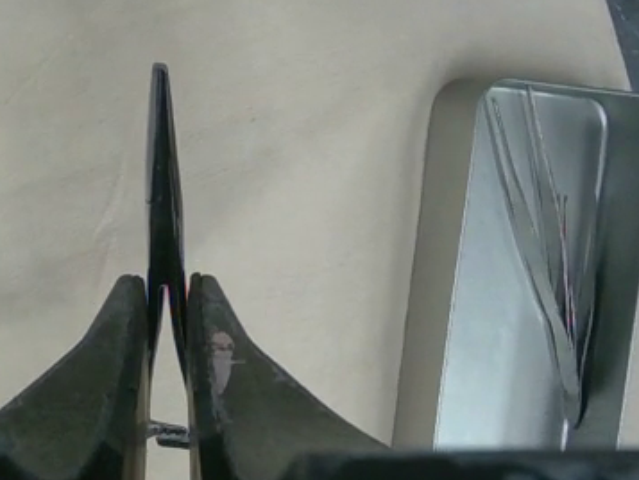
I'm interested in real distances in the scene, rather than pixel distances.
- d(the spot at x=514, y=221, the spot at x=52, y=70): 0.20 meters
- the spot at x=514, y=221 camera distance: 0.34 meters
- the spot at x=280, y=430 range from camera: 0.08 meters
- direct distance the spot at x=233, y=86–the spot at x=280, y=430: 0.22 meters
